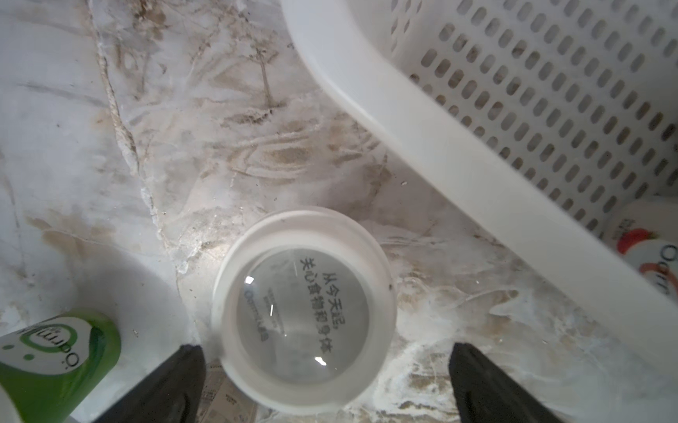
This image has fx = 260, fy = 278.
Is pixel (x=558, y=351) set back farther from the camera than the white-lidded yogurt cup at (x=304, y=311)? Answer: yes
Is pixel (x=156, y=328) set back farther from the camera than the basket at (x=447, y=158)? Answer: yes
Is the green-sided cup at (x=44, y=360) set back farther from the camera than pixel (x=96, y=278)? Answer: no
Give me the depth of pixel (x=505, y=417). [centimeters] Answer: It's roughly 7.2 centimeters from the lens.
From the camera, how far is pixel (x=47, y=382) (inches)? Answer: Estimated at 5.0 inches.
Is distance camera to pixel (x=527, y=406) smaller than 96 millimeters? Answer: yes
